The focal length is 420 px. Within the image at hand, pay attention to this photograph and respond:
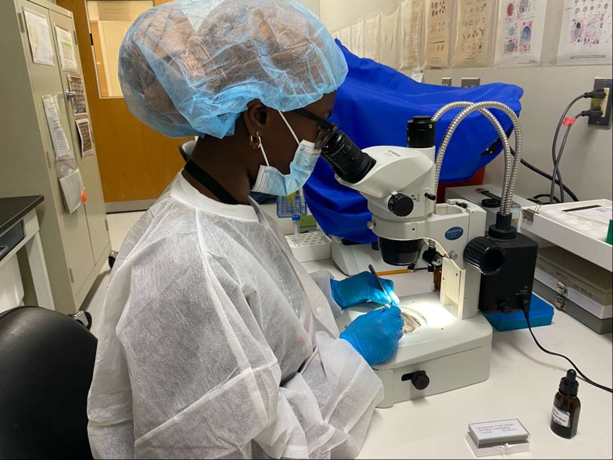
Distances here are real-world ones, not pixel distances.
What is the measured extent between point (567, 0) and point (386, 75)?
34.5 inches

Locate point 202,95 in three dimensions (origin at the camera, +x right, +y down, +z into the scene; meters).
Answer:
(-0.16, -0.20, 0.64)

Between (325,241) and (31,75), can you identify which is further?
(31,75)

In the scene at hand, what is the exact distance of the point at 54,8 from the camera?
2131 mm

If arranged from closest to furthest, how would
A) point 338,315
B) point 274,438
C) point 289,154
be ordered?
point 274,438, point 289,154, point 338,315

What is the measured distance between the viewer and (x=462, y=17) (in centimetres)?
121

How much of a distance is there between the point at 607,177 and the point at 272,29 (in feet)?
1.61

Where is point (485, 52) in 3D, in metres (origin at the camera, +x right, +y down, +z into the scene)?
(0.48, -0.47, 1.13)

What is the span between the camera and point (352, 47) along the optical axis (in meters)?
1.72

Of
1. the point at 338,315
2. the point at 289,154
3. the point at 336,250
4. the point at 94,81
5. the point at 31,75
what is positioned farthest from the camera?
the point at 94,81

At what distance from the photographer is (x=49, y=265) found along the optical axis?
203cm

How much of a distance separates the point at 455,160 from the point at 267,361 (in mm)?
797

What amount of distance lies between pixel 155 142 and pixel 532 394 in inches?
152

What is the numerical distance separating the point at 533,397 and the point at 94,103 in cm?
413

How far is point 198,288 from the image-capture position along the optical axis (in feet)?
1.87

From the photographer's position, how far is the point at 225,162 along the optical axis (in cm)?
74

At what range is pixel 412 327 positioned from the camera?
34.9 inches

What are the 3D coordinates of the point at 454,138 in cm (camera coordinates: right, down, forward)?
(38, -24, 110)

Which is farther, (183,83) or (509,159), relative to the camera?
(509,159)

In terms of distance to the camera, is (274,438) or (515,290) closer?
(274,438)

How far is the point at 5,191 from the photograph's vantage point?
1.87 metres

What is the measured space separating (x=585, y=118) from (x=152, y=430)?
2.21ft

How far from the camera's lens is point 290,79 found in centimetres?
67
